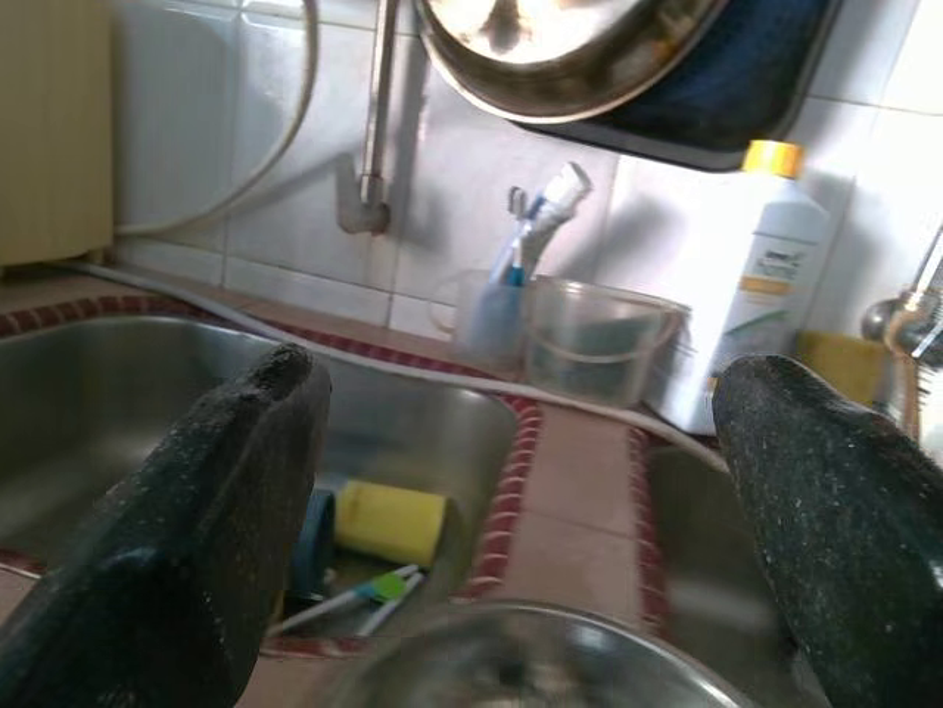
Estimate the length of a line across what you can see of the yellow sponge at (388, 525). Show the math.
Real size ≈ 6.0 cm
Edge pixels: (382, 558), (395, 489)
Size in the image = √((395 − 382)² + (558 − 489)²) = 70 px
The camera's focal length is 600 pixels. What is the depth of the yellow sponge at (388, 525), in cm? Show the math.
Depth = focal length × real size ÷ size in the image = 600 × 6.0 ÷ 70 = 51.4 cm
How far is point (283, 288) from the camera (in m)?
0.616
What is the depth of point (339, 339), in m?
0.542
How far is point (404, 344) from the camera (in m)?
0.561
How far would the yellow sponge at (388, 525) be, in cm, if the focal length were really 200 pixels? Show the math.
Depth = focal length × real size ÷ size in the image = 200 × 6.0 ÷ 70 = 17.1 cm
